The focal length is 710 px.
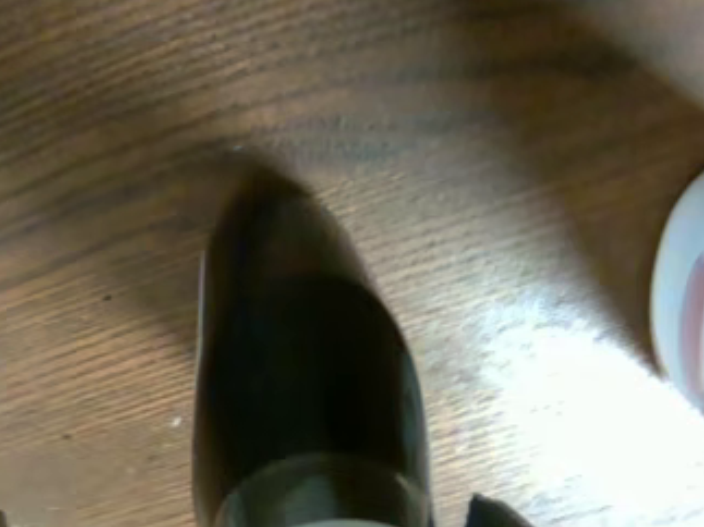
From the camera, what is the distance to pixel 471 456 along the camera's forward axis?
188 mm

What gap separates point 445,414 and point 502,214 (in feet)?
0.17

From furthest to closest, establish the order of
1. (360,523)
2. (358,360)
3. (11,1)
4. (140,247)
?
(140,247)
(11,1)
(358,360)
(360,523)

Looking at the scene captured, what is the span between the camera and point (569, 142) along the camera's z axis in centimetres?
16.2

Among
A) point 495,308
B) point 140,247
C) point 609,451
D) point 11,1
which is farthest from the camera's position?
point 609,451

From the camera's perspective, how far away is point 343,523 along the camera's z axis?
0.07 m

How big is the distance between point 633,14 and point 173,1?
0.09m

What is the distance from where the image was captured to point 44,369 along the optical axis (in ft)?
0.52

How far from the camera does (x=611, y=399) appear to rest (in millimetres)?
188

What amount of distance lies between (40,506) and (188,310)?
0.07 m

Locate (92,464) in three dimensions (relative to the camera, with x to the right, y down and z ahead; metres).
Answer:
(-0.066, 0.052, 0.170)

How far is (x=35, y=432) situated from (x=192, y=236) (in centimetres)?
6.6

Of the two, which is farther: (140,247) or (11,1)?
(140,247)

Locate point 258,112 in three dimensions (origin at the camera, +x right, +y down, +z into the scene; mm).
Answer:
(-20, -31, 147)

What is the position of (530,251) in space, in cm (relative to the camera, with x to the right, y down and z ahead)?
(3.9, -0.2, 16.9)

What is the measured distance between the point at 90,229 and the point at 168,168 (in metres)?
0.02

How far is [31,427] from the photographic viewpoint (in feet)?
0.54

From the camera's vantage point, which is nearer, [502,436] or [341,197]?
[341,197]

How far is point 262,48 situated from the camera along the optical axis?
0.467ft

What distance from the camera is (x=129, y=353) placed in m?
0.16

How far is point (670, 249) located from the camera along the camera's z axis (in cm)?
16.7

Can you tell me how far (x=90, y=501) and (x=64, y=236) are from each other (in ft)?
0.24

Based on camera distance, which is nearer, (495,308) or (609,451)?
(495,308)
